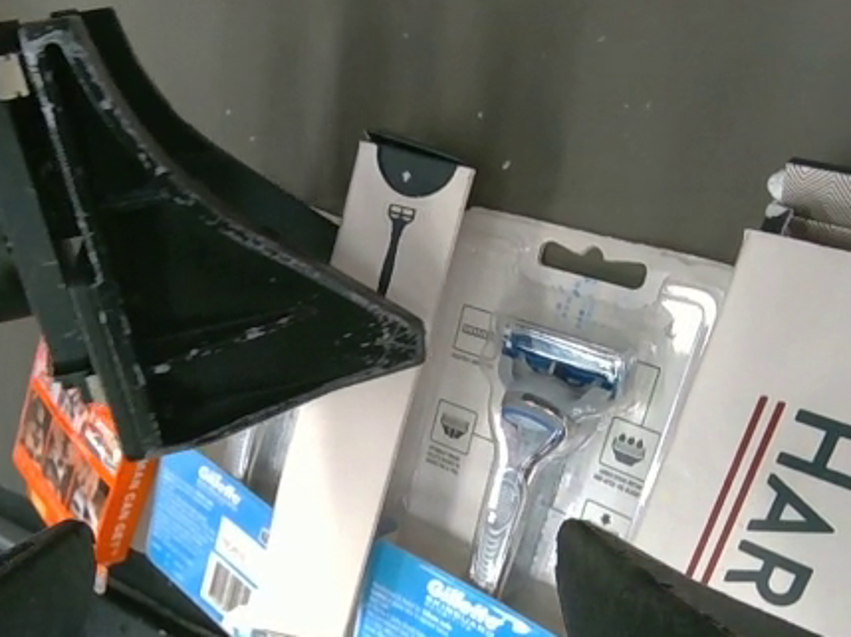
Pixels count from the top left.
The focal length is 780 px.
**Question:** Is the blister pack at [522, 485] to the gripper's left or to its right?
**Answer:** right

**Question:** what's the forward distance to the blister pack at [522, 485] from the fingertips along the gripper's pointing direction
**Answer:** 6.9 centimeters

